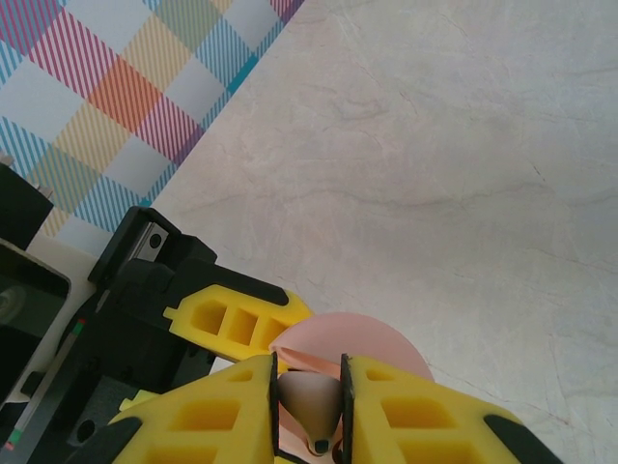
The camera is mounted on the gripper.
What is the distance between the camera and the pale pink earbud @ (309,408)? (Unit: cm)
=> Its depth is about 8.9 cm.
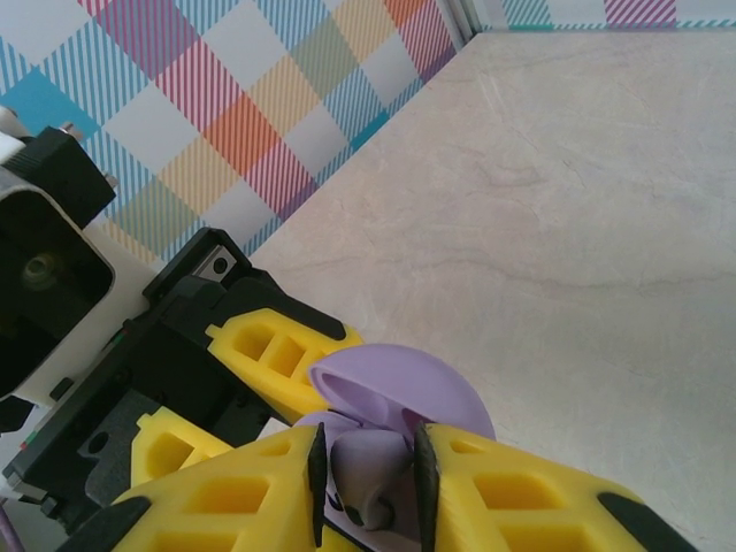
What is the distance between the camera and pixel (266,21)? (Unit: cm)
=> Its depth is about 62.5 cm.
